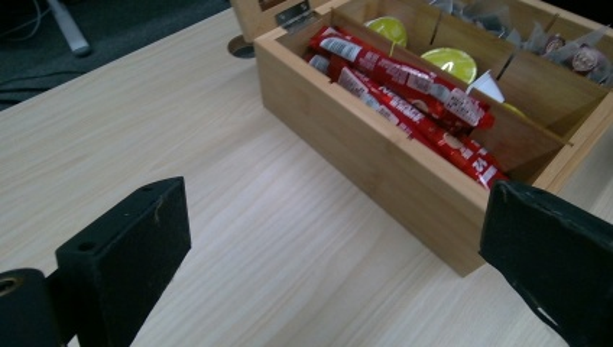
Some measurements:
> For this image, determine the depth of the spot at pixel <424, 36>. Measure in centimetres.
30.3 cm
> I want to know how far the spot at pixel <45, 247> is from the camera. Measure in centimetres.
23.6 cm
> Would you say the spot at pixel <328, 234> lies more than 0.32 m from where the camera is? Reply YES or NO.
NO
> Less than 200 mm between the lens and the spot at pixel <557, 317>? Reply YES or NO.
YES
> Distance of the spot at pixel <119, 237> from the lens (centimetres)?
6.3 cm
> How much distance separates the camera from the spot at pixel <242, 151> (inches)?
11.2 in
